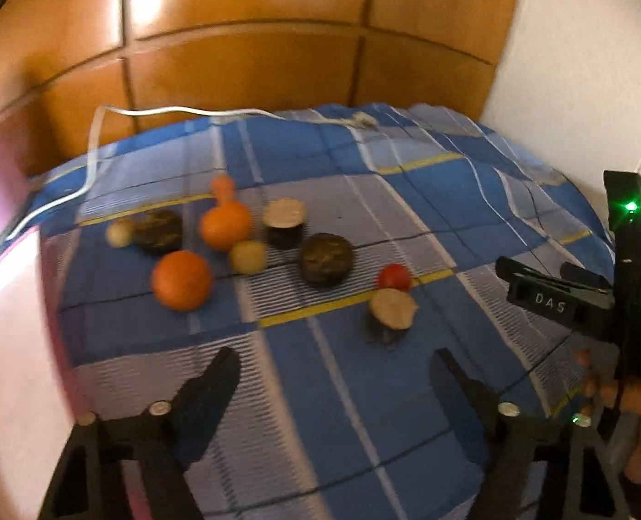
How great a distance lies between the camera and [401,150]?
12.67 inches

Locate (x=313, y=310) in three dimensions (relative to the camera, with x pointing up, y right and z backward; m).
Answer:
(-0.034, -0.005, -0.186)

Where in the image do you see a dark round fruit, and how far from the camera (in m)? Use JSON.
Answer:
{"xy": [326, 259], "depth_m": 0.190}

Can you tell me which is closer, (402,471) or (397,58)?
(402,471)

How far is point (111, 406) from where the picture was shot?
0.391 feet

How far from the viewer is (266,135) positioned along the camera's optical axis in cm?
33.1

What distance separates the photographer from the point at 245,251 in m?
0.190

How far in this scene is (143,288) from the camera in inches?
7.17

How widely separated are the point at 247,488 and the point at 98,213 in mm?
286

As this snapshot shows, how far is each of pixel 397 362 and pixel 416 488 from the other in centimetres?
8.1

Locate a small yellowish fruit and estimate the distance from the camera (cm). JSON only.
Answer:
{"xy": [248, 256], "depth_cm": 19.0}

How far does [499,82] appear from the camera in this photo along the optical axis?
49.0cm

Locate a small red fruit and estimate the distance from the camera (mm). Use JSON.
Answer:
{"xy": [395, 277], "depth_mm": 186}

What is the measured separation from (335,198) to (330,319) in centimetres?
13.5

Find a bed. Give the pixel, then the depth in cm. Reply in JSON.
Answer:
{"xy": [428, 210], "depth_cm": 27.5}

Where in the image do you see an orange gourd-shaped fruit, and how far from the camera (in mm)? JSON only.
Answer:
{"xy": [224, 219], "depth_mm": 196}

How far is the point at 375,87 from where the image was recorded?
45.8 centimetres

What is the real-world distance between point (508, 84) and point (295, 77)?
0.511m

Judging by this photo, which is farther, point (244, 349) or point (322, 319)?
point (322, 319)

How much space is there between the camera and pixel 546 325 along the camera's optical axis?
0.608 ft

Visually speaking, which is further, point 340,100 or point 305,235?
point 340,100

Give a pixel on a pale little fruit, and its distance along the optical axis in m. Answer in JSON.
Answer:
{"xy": [119, 232], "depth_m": 0.195}

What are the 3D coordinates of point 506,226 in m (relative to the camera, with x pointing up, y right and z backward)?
(0.042, 0.218, -0.279)
